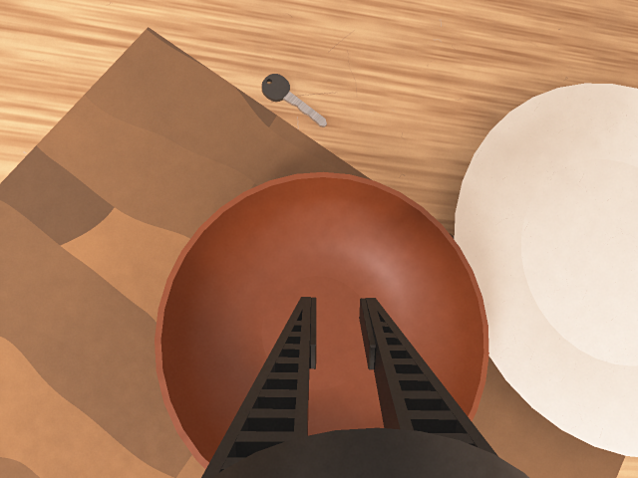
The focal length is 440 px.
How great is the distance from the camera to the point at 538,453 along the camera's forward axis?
0.275 meters

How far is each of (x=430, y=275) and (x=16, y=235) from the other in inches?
9.72

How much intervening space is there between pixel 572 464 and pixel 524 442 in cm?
3.4

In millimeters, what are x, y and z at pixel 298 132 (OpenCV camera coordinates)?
(-14, -72, 297)

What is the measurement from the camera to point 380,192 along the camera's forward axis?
0.244 metres

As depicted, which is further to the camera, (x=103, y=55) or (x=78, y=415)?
(x=103, y=55)

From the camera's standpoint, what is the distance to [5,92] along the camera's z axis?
27.6cm

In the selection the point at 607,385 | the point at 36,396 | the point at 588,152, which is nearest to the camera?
the point at 36,396

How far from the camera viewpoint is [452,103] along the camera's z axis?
0.318 meters

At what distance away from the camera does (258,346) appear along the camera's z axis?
26.1cm

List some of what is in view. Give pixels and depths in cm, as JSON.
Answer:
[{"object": "plate", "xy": [561, 256], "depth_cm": 30.0}, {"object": "bowl", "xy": [328, 262], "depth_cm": 27.6}, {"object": "key", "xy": [284, 94], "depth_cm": 29.8}]

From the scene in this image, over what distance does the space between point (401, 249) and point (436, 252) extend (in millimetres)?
22

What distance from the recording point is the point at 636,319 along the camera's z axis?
0.977 ft

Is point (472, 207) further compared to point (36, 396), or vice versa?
point (472, 207)

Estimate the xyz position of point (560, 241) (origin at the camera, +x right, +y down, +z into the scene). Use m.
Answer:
(0.167, 0.002, 0.302)

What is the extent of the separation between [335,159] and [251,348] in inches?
5.28

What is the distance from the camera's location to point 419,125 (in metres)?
0.310

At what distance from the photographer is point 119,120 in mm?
282
